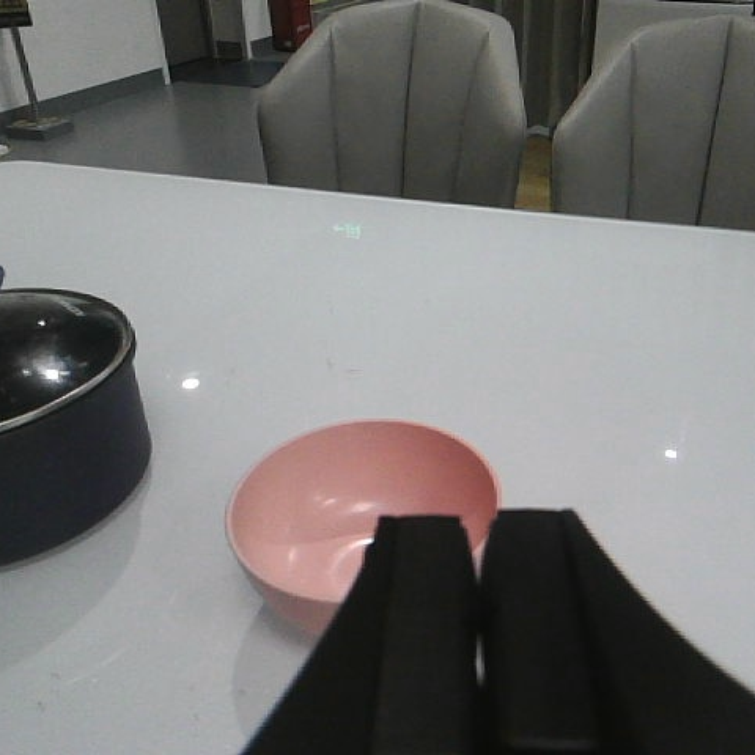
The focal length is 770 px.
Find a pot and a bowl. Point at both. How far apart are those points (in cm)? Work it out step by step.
Pot: pixel (52, 420), depth ≈ 39.7 cm
Bowl: pixel (304, 510), depth ≈ 42.2 cm
Difference in the image plane ≈ 13.3 cm
Depth difference = 42.2 - 39.7 = 2.5 cm
Straight-line distance = √(difference in the image plane² + depth difference²) = √(13.3² + 2.5²) = 13.5 cm
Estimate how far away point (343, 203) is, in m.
0.932
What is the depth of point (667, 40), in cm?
122.6
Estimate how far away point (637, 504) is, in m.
0.470
